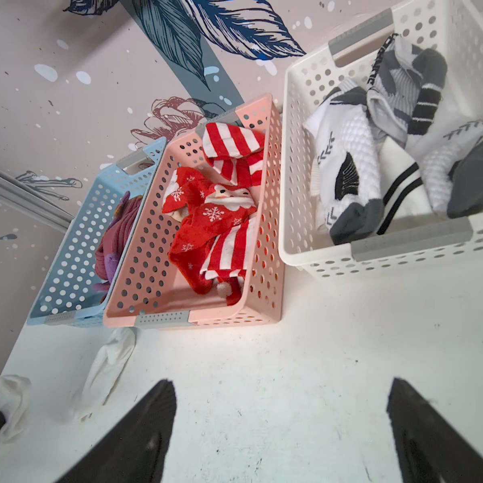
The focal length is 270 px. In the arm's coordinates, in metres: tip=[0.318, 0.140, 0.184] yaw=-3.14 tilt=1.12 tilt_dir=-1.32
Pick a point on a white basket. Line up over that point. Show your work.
White basket: pixel (410, 242)
Spot straight below the gripper: (376, 419)
Error right in the picture ~ 0.056 m
Error up in the picture ~ 0.096 m
Picture right, in the arm's axes = (cos(yaw), sin(yaw)) = (cos(-3.14), sin(-3.14)) = (-1.000, -0.002)
Picture up, in the arm's axes = (-sin(yaw), cos(yaw)) = (0.002, -1.000)
Move = error right * picture right + error up * picture up = 0.056 * (-1.000, -0.002) + 0.096 * (0.002, -1.000) = (-0.056, -0.096) m
New position = tip + move = (0.318, 0.140) + (-0.056, -0.096) = (0.262, 0.044) m
Length of the move = sqrt((-0.056)**2 + (-0.096)**2) = 0.111 m
Lined up already (within 0.02 m)? 0.111 >= 0.02, so no
